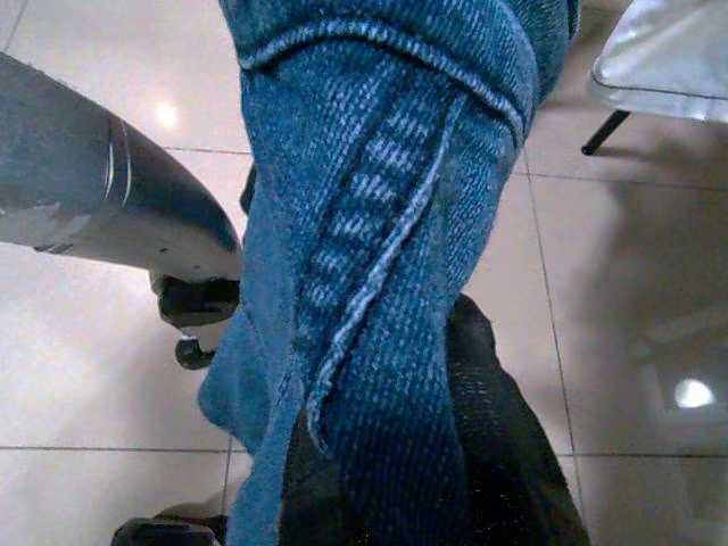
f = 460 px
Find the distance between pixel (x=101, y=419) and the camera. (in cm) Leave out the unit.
71.9
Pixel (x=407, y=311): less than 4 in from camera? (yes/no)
Yes
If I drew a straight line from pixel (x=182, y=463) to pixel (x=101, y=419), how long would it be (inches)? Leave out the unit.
5.9
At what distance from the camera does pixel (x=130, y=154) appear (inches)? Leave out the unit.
11.0
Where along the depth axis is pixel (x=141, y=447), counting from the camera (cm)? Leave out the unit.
70.5
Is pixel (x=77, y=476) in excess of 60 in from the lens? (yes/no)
No
